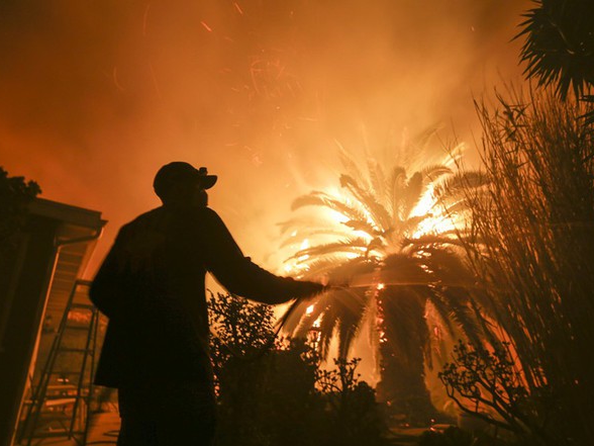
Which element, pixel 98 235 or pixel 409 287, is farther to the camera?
pixel 409 287

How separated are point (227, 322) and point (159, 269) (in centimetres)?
458

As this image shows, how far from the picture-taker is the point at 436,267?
11.0m

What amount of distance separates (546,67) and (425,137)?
5794mm

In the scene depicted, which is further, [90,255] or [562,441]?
[90,255]

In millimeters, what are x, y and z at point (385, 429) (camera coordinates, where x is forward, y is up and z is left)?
(10603, -5537, -2380)

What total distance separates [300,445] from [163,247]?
6629mm

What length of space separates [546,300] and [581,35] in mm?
5518

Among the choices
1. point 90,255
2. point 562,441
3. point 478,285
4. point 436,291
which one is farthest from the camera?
point 436,291

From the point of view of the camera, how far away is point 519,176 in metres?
4.99

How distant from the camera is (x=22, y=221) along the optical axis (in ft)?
16.8

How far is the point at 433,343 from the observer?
12309mm

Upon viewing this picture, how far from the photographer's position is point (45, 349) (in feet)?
53.8

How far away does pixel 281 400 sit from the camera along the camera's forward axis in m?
7.26

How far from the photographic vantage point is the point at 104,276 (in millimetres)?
1603

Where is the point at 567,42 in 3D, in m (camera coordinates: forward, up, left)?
(7.07, 3.25, -4.89)

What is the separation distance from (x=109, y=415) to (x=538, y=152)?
1368 centimetres

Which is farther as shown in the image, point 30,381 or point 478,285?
point 30,381

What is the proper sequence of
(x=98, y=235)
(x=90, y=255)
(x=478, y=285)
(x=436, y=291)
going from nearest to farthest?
(x=478, y=285) → (x=98, y=235) → (x=90, y=255) → (x=436, y=291)

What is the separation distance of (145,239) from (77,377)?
1951cm

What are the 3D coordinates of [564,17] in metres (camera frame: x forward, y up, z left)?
(7.16, 3.76, -4.91)

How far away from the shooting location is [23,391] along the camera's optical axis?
599 centimetres

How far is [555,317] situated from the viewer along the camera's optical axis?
4.58m
